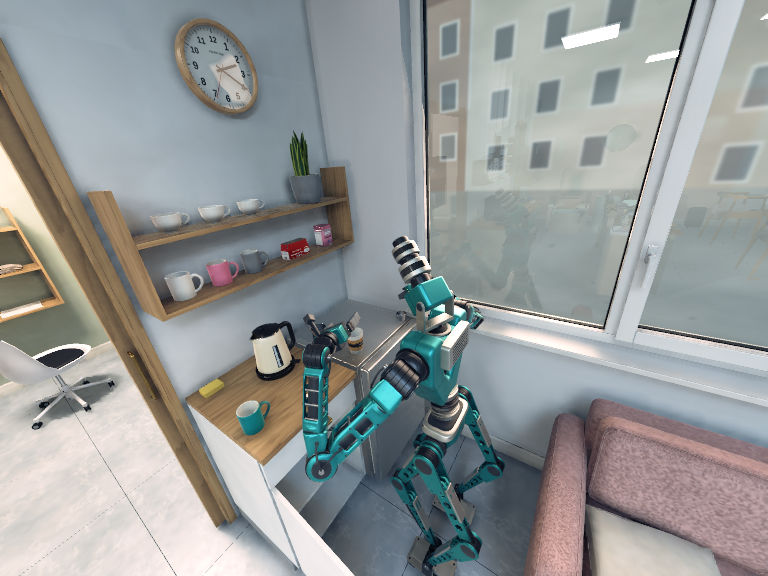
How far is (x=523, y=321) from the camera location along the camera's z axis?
1.499 meters

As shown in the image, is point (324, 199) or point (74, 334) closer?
point (324, 199)

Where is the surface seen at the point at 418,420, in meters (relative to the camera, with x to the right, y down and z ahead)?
(0.235, 0.902, 1.957)

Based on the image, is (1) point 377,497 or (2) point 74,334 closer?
(1) point 377,497

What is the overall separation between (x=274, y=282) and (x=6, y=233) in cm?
297.1

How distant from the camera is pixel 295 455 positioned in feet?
3.661

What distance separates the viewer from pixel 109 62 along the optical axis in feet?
2.950

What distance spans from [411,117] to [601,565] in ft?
6.083

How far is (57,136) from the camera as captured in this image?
0.838 meters

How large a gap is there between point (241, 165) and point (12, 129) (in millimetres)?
638

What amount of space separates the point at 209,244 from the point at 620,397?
1937 mm

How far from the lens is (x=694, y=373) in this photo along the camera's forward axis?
3.648 feet

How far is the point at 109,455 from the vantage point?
6.579 ft

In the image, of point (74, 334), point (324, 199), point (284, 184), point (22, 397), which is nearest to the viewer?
point (284, 184)

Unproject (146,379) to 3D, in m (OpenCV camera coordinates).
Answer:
(-0.924, 0.356, 1.119)

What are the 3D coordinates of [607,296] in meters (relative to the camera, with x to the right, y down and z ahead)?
(2.092, 0.080, 2.691)

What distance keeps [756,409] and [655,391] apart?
27.0cm

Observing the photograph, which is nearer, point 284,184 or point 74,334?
point 284,184

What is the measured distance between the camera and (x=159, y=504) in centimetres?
167.8

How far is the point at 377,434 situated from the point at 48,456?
8.016 feet

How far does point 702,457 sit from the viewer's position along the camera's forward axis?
3.024 ft

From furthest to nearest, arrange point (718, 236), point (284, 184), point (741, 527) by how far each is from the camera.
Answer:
1. point (718, 236)
2. point (284, 184)
3. point (741, 527)

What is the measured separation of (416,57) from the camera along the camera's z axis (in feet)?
4.282
